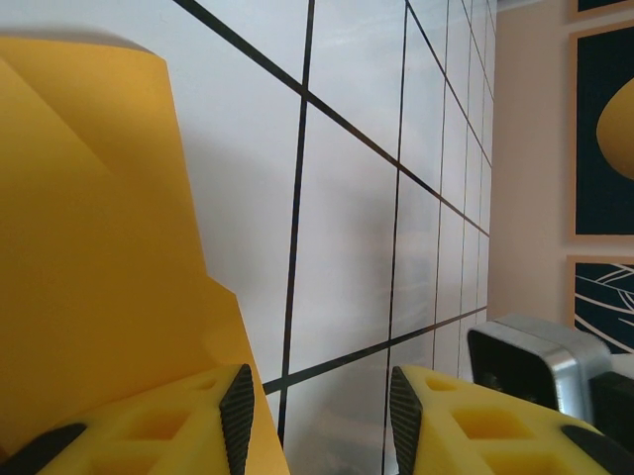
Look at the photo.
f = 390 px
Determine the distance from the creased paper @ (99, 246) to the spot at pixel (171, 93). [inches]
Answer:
1.5 inches.
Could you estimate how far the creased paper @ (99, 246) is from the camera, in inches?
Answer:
2.8 inches.
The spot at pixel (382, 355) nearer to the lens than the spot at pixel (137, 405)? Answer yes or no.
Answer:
No.
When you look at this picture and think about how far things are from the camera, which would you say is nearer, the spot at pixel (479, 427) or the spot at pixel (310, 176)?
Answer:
The spot at pixel (479, 427).
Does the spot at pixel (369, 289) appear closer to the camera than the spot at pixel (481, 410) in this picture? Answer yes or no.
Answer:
No.
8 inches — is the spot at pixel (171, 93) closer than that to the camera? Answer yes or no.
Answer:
Yes.
